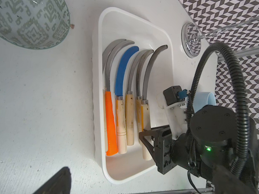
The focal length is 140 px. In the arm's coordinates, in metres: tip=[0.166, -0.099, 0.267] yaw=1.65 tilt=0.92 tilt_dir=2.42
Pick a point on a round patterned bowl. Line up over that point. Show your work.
Round patterned bowl: at (19, 4)
Where the gripper would land: (43, 127)
Gap right in the image ≈ -0.052 m
Gap up in the image ≈ 0.204 m
Image right, in the arm's axes = (cos(yaw), sin(yaw)) = (cos(1.65), sin(1.65)) = (-0.079, 0.997)
Image up, in the arm's axes = (-sin(yaw), cos(yaw)) = (-0.997, -0.079)
Move = gap right · image right + gap up · image up = -0.052 · (-0.079, 0.997) + 0.204 · (-0.997, -0.079) = (-0.199, -0.068) m
Goal = tip + move = (0.166, -0.099) + (-0.199, -0.068) = (-0.033, -0.167) m
Distance to move = √((-0.199)² + (-0.068)²) = 0.210 m
Already lined up (within 0.02 m)? 0.210 ≥ 0.02, so no
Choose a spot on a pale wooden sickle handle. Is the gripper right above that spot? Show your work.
Pale wooden sickle handle: at (146, 118)
Where the gripper would land: (43, 127)
Gap right in the image ≈ 0.228 m
Gap up in the image ≈ 0.006 m
Image right, in the arm's axes = (cos(yaw), sin(yaw)) = (cos(1.65), sin(1.65)) = (-0.079, 0.997)
Image up, in the arm's axes = (-sin(yaw), cos(yaw)) = (-0.997, -0.079)
Move = gap right · image right + gap up · image up = 0.228 · (-0.079, 0.997) + 0.006 · (-0.997, -0.079) = (-0.024, 0.227) m
Goal = tip + move = (0.166, -0.099) + (-0.024, 0.227) = (0.142, 0.128) m
Distance to move = √((-0.024)² + 0.227²) = 0.228 m
Lined up (within 0.02 m)? 0.228 ≥ 0.02, so no
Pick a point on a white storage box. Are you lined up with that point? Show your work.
White storage box: at (128, 22)
Where the gripper would land: (43, 127)
Gap right in the image ≈ 0.158 m
Gap up in the image ≈ 0.232 m
Image right, in the arm's axes = (cos(yaw), sin(yaw)) = (cos(1.65), sin(1.65)) = (-0.079, 0.997)
Image up, in the arm's axes = (-sin(yaw), cos(yaw)) = (-0.997, -0.079)
Move = gap right · image right + gap up · image up = 0.158 · (-0.079, 0.997) + 0.232 · (-0.997, -0.079) = (-0.244, 0.139) m
Goal = tip + move = (0.166, -0.099) + (-0.244, 0.139) = (-0.078, 0.040) m
Distance to move = √((-0.244)² + 0.139²) = 0.281 m
Lined up (within 0.02 m)? 0.281 ≥ 0.02, so no
